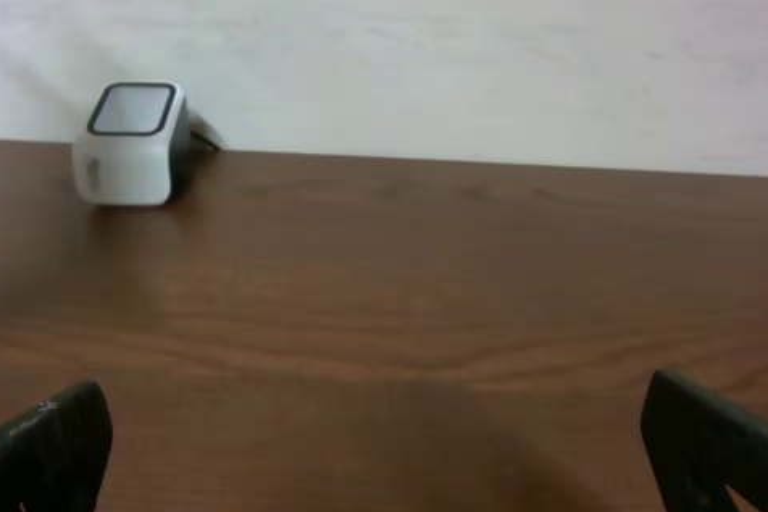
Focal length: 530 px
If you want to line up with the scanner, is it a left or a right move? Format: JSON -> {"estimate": "left"}
